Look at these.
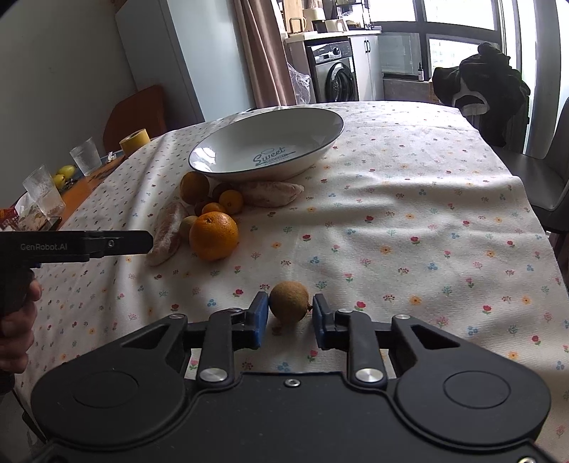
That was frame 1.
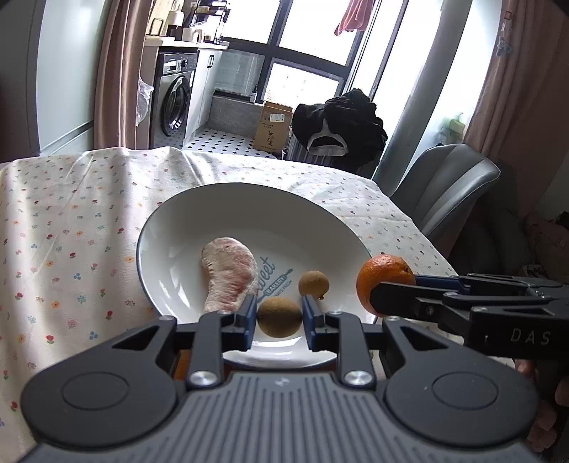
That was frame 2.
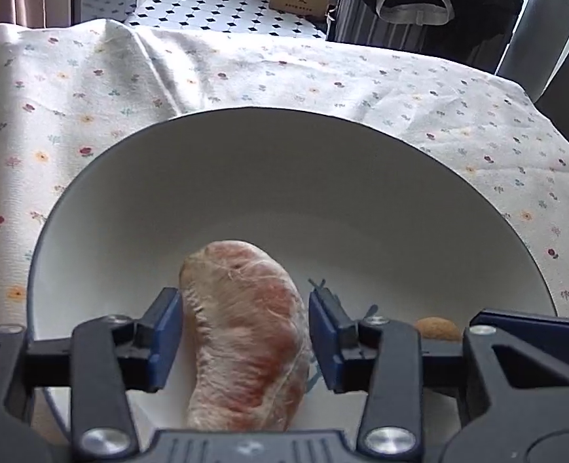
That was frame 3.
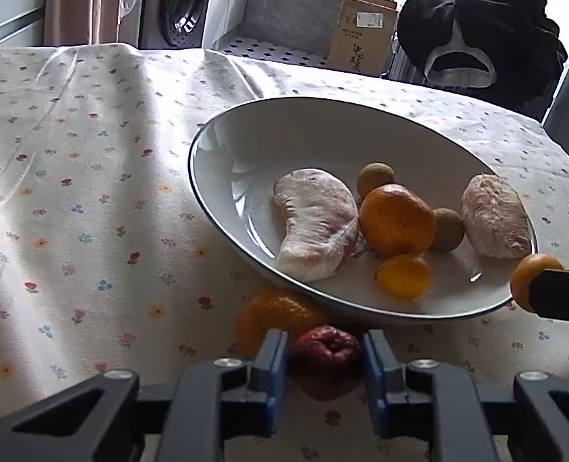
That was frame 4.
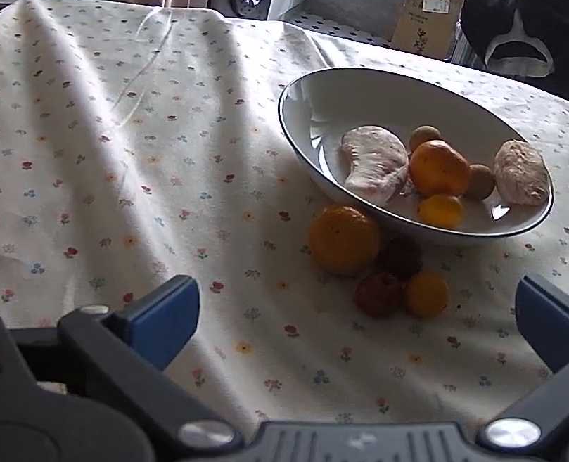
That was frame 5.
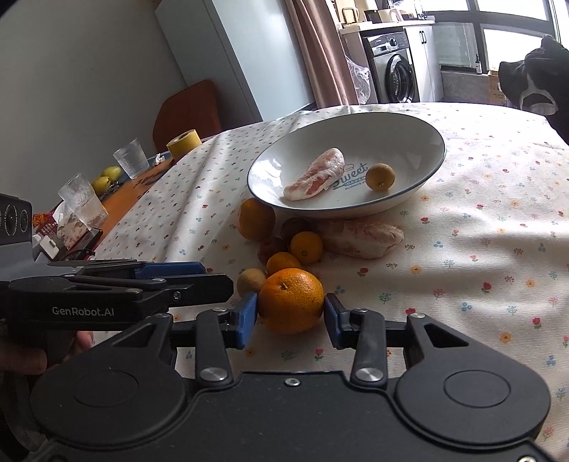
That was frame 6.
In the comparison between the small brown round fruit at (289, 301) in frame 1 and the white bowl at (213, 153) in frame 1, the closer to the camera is the small brown round fruit.
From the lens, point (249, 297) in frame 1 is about 7.4 inches away.
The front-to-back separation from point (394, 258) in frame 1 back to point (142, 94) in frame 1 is 33.5 inches.
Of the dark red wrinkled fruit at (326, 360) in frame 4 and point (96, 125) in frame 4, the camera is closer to the dark red wrinkled fruit at (326, 360) in frame 4.
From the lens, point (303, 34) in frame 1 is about 52.5 inches away.
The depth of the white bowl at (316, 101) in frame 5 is 15.4 inches.
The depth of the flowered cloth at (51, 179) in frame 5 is 11.8 inches.
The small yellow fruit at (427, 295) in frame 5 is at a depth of 10.8 inches.
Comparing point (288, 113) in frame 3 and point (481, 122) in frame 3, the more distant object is point (481, 122) in frame 3.
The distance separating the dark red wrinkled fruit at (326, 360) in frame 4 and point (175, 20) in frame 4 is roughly 74.0 inches.
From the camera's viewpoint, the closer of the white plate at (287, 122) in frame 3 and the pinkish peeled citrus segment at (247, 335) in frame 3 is the pinkish peeled citrus segment.
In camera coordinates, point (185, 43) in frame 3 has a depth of 13.6 inches.
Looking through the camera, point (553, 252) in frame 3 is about 10.8 inches away.
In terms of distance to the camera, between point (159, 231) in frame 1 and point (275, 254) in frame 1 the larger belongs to point (159, 231) in frame 1.
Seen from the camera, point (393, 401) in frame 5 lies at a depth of 9.4 inches.
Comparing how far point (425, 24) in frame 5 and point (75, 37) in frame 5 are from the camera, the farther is point (425, 24) in frame 5.
